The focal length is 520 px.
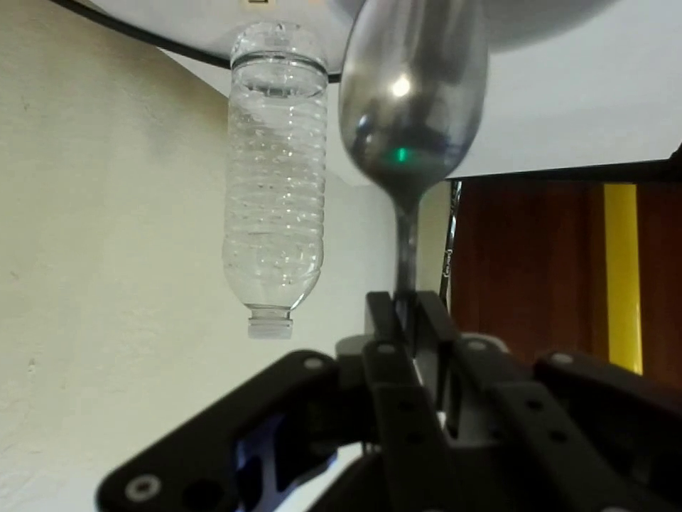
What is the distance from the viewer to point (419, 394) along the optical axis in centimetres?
10.1

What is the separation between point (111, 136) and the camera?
1.346 ft

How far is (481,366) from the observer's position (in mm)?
120

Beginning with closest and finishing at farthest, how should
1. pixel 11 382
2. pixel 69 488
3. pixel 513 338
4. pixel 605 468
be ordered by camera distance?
pixel 605 468
pixel 11 382
pixel 69 488
pixel 513 338

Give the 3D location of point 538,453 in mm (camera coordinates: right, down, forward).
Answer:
(32, 32, 86)

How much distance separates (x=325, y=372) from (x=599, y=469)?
5.5 centimetres

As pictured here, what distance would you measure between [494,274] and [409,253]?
1331mm

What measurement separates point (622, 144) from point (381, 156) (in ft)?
1.44

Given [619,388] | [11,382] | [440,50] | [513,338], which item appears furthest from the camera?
[513,338]

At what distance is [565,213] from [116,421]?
1280 millimetres

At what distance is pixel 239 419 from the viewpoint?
9.8 centimetres

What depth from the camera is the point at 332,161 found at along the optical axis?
1.962 feet

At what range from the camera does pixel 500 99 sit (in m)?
0.43

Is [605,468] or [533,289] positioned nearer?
[605,468]

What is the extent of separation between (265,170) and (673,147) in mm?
429

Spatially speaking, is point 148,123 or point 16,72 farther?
point 148,123

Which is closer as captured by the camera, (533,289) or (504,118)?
(504,118)

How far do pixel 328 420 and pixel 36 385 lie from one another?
0.31 m

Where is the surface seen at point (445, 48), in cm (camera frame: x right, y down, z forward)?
(3.2, -6.5, 16.6)

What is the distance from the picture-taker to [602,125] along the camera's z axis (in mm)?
475

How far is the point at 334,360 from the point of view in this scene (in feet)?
0.40

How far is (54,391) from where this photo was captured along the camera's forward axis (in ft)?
1.17

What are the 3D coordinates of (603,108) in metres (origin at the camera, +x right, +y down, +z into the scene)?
(0.213, -0.120, 0.438)
